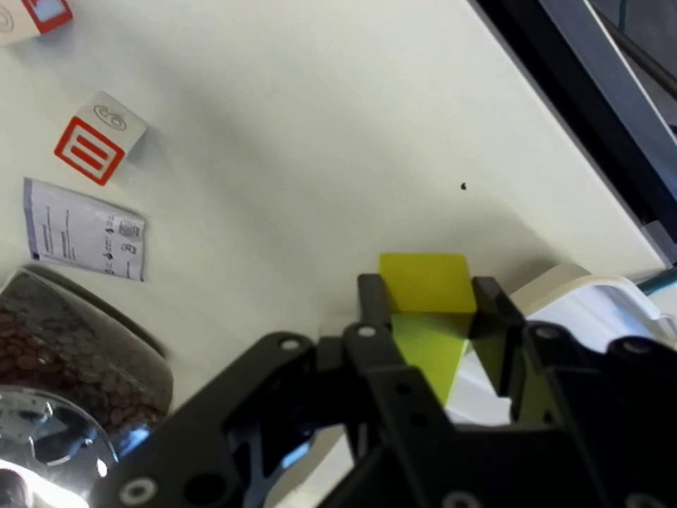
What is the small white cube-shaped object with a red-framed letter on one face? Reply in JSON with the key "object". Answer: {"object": "letter block"}
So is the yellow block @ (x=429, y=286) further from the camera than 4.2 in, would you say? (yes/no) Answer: yes
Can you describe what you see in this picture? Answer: A black gripper is holding a block above a white surface, with letter blocks, a small printed packet and a clear container of small brown pieces nearby.
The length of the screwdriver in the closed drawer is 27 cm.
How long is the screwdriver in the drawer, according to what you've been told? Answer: 27 cm
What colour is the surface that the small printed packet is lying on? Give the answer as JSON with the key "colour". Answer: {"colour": "white"}
